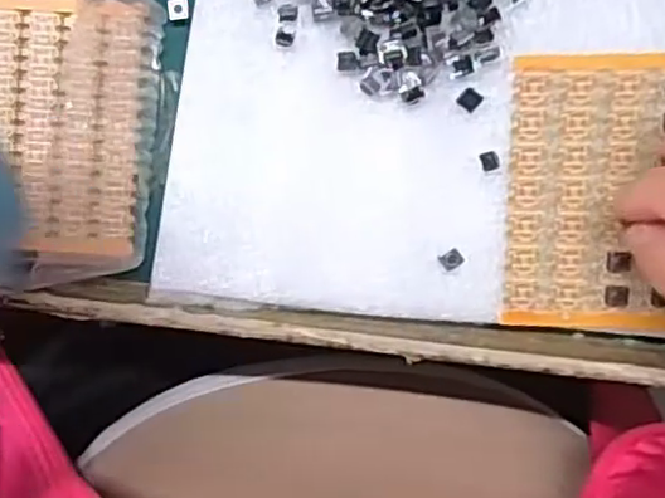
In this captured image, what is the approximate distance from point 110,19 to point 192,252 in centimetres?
8.4

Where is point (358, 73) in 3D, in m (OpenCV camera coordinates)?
(0.005, -0.057, 0.272)

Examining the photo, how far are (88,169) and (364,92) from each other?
0.308 feet

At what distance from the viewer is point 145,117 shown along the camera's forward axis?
0.886 ft

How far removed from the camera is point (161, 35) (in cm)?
27.3

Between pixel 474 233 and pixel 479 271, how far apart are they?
1.2 cm

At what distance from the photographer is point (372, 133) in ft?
0.904

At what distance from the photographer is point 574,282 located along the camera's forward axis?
288 millimetres

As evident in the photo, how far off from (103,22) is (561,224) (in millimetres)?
163

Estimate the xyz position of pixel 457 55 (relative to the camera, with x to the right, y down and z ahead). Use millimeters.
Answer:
(35, -61, 275)

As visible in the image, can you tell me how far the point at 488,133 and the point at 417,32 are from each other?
40mm

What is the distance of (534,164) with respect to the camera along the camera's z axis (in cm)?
28.3

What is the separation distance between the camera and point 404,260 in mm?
280

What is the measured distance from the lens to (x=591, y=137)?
0.938ft

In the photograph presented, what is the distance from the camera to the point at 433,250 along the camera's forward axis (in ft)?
0.923

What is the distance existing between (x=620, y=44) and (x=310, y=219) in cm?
10.8

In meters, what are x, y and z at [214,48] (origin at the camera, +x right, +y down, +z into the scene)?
(-0.040, -0.067, 0.268)

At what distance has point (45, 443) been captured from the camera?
364 mm
